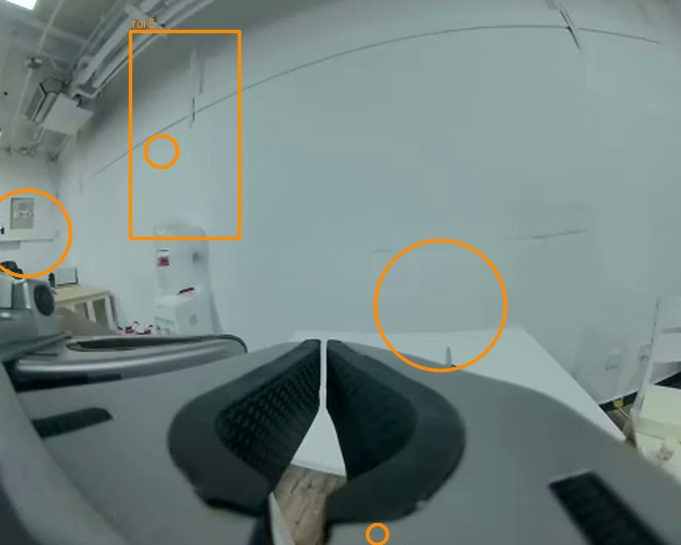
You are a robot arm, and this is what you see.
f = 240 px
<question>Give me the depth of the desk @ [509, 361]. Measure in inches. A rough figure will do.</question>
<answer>around 25 inches</answer>
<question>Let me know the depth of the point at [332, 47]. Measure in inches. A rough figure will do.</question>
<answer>around 37 inches</answer>
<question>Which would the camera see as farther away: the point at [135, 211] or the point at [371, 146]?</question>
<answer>the point at [135, 211]</answer>
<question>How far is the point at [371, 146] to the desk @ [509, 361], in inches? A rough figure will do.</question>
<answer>around 40 inches</answer>
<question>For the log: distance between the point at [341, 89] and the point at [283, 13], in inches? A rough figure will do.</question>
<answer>around 32 inches</answer>
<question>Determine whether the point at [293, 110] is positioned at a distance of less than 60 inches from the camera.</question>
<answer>yes</answer>
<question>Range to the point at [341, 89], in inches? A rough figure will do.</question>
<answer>around 39 inches</answer>
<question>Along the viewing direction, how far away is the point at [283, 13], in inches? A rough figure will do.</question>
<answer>around 37 inches</answer>
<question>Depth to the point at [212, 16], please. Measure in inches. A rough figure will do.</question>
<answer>around 42 inches</answer>
